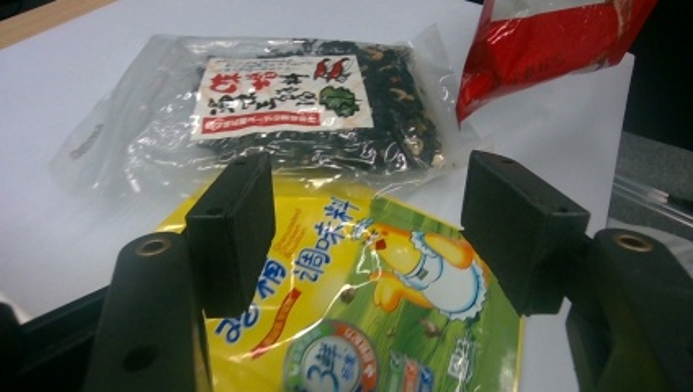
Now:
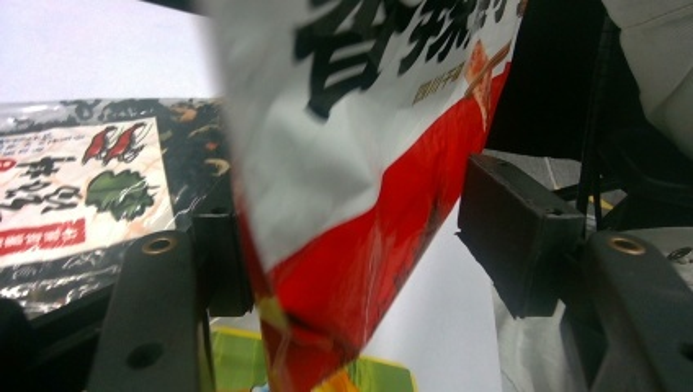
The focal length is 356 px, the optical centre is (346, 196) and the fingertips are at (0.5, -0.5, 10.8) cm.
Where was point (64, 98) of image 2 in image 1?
[295, 37]
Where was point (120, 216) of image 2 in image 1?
[340, 114]
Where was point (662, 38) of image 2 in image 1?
out of view
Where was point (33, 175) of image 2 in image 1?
[288, 83]
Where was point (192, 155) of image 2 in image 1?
[381, 84]
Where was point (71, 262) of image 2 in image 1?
[313, 135]
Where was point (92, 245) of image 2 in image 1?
[324, 128]
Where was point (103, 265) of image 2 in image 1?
[331, 140]
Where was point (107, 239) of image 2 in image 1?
[332, 126]
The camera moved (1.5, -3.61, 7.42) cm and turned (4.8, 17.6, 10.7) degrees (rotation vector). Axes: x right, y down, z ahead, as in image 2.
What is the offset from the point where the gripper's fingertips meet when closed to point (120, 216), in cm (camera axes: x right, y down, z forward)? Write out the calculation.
Match in image 1: (340, 114)
Lens distortion: small
With the camera's turn undone = (340, 114) rotated by (-4.8, -17.6, -10.7) degrees = (215, 154)
Parallax in x = 215 - 120 = 95 px
Pixels from centre = 215 - 346 = -131 px
Depth = (focal length * move right - pixels from centre * move ahead) / parallax = (356 * 1.5 - (-131) * 7.42) / 95 = (534 - (-972.02)) / 95 = 1506.02 / 95 = 15.9 cm
Right of the camera = (x - centre x) * depth / focal length = (120 - 346) * 15.9 / 356 = -10.1 cm
Down from the camera = (y - centre y) * depth / focal length = (216 - 196) * 15.9 / 356 = 0.9 cm
Offset = (right, down, depth) - fingertips = (-10.1, 0.9, 15.9) - (0.5, -0.5, 10.8) = (-10.6, 1.4, 5.1) cm
Would closing now pinch that exact spot? no
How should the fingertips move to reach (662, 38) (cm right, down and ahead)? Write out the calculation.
Match in image 1: out of view, so can't triangulate
Depth ~ 22.0 cm
Right of the camera ~ 19.7 cm
Down from the camera ~ -9.9 cm
Offset = (right, down, depth) - fingertips = (19.7, -9.9, 22.0) - (0.5, -0.5, 10.8) = (19.2, -9.4, 11.2) cm
Would closing now pinch that exact spot? no
